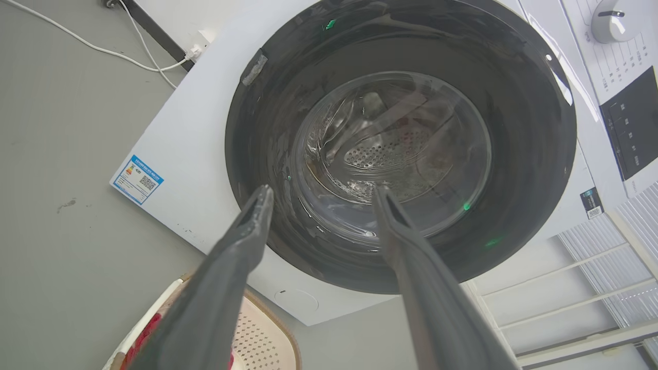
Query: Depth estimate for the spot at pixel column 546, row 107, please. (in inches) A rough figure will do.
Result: 12 in
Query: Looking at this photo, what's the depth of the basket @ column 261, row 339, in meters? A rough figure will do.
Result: 0.52 m
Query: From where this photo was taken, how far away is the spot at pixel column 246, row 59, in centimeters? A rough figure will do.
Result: 35 cm
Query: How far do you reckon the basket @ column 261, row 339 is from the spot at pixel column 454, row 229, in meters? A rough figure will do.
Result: 0.44 m
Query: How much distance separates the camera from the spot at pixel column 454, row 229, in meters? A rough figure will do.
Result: 0.43 m
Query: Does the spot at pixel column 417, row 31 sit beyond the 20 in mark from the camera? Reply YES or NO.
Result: NO
